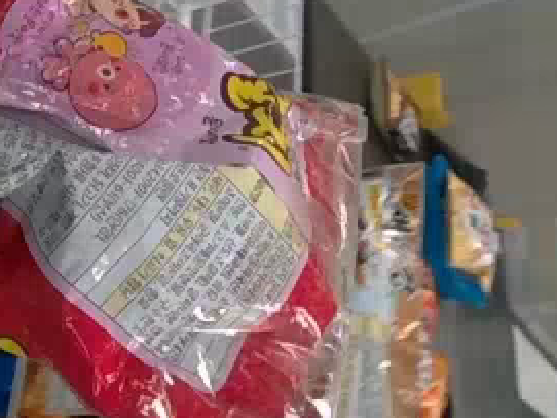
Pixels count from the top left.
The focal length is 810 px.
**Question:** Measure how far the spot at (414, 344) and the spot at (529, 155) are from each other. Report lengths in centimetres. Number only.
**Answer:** 167.7

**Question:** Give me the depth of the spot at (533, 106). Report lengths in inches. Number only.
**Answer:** 71.2

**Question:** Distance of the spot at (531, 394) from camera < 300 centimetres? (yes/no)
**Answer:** No.

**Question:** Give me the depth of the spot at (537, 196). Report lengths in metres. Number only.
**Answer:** 2.171

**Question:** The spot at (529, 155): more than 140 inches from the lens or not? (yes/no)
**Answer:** No.

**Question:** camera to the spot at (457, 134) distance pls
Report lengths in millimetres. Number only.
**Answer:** 1930

